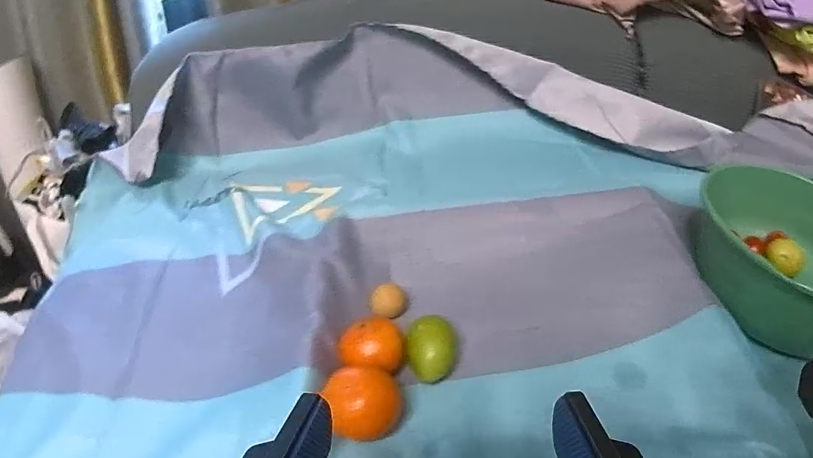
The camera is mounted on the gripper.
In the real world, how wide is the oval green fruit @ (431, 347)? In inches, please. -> I'd say 1.3 inches.
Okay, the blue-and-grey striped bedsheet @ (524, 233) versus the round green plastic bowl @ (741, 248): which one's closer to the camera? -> The round green plastic bowl is closest.
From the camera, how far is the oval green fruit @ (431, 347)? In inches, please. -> Roughly 11.1 inches from the viewpoint.
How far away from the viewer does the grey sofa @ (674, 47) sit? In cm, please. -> The camera is 57.8 centimetres from the grey sofa @ (674, 47).
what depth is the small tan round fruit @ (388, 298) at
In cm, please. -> About 32.9 centimetres.
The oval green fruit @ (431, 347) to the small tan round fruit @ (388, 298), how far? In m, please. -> I'd say 0.064 metres.
